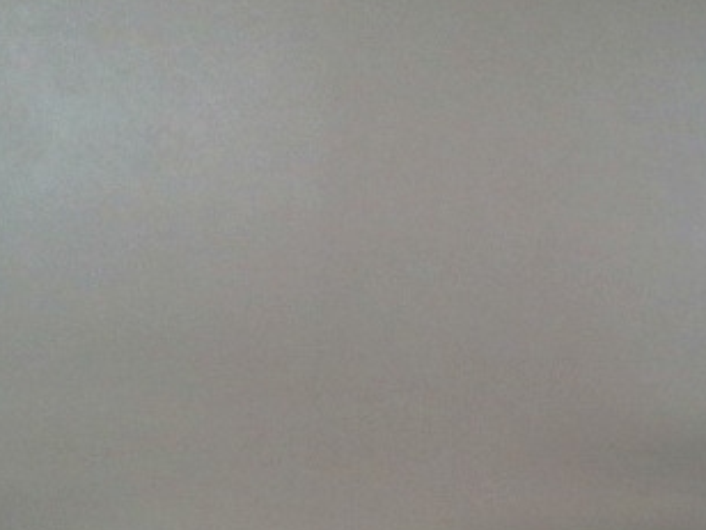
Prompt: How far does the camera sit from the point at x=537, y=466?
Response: roughly 56.0 centimeters

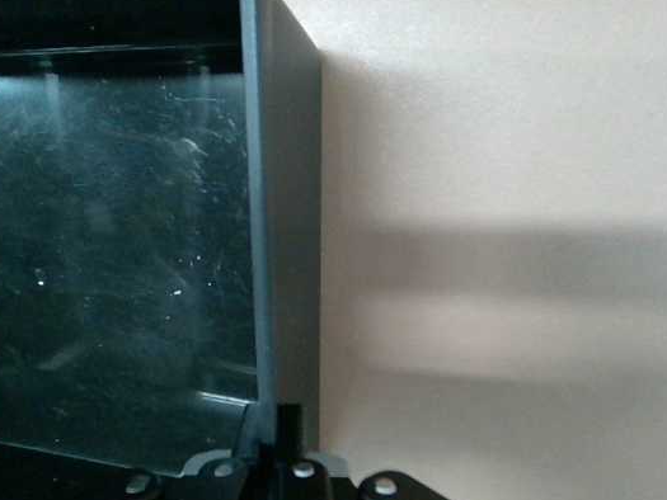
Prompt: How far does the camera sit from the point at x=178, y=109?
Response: roughly 22.3 centimeters

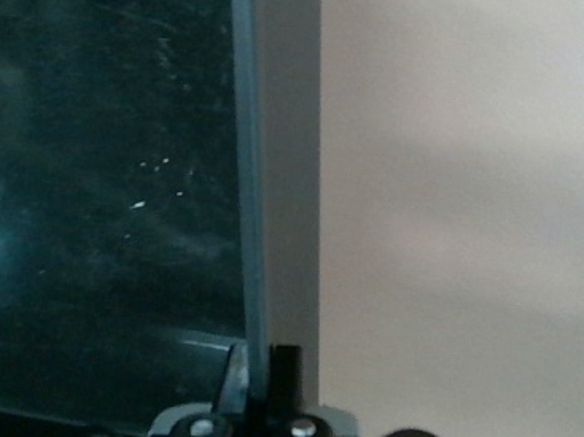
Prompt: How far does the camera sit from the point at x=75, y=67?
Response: roughly 23.8 centimeters

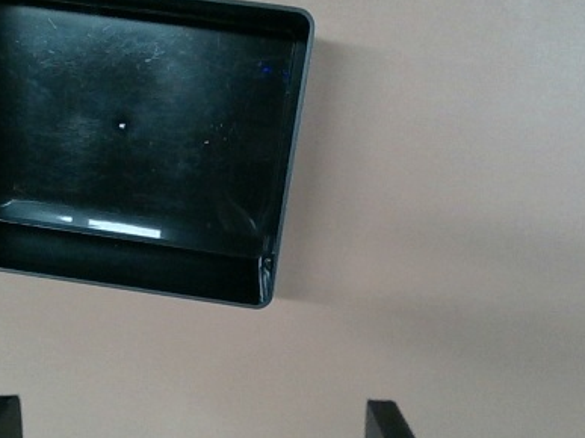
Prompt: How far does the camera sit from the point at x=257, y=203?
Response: roughly 56.8 centimeters

